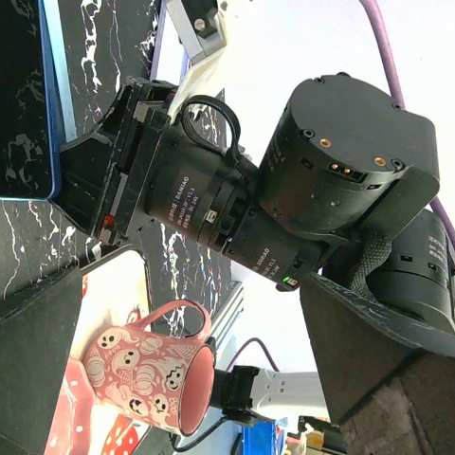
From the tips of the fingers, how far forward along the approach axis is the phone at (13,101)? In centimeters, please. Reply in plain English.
It's 12.7 centimetres.
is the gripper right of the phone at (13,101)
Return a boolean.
true
